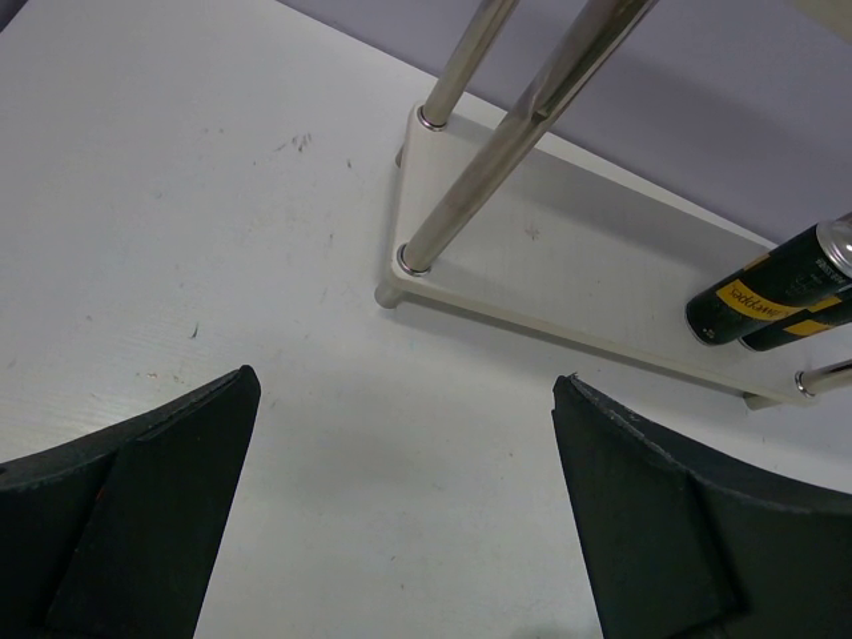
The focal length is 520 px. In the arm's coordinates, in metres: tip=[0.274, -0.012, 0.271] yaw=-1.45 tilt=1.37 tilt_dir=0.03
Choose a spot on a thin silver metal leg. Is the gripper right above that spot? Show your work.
Thin silver metal leg: at (605, 23)
Spot straight below the gripper: (265, 500)
Gap right in the image ≈ 0.075 m
Gap up in the image ≈ 0.165 m
Image right, in the arm's axes = (cos(yaw), sin(yaw)) = (cos(-1.45), sin(-1.45)) = (0.121, -0.993)
Image up, in the arm's axes = (-sin(yaw), cos(yaw)) = (0.993, 0.121)
Move = gap right · image right + gap up · image up = 0.075 · (0.121, -0.993) + 0.165 · (0.993, 0.121) = (0.173, -0.055) m
Goal = tip + move = (0.274, -0.012) + (0.173, -0.055) = (0.447, -0.067) m
Length of the move = √(0.173² + (-0.055)²) = 0.182 m
Lined up (within 0.02 m)? 0.182 ≥ 0.02, so no
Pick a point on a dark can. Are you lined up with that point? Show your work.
Dark can: at (803, 272)
Spot straight below the gripper: (265, 500)
Gap right in the image ≈ 0.369 m
Gap up in the image ≈ 0.176 m
Image right, in the arm's axes = (cos(yaw), sin(yaw)) = (cos(-1.45), sin(-1.45)) = (0.121, -0.993)
Image up, in the arm's axes = (-sin(yaw), cos(yaw)) = (0.993, 0.121)
Move = gap right · image right + gap up · image up = 0.369 · (0.121, -0.993) + 0.176 · (0.993, 0.121) = (0.219, -0.345) m
Goal = tip + move = (0.274, -0.012) + (0.219, -0.345) = (0.493, -0.357) m
Length of the move = √(0.219² + (-0.345)²) = 0.409 m
Lined up (within 0.02 m)? 0.409 ≥ 0.02, so no
